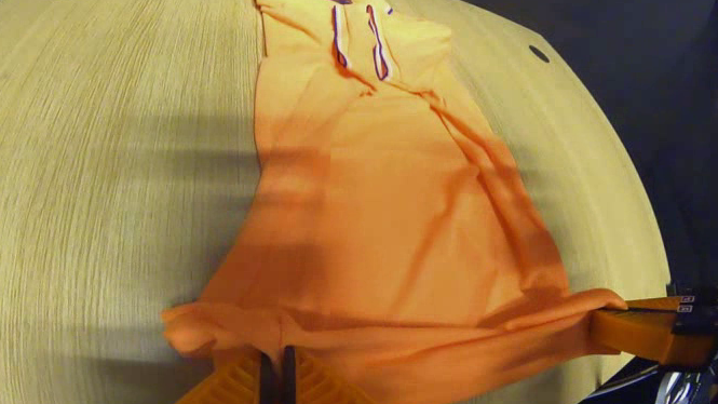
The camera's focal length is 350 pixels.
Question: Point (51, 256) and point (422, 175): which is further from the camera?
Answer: point (422, 175)

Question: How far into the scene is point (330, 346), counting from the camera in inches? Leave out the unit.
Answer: 7.0

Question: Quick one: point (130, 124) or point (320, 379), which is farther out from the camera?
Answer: point (130, 124)

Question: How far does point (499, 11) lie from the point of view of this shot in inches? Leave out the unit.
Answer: 25.9

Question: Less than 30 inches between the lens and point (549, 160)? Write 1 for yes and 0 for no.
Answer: 1

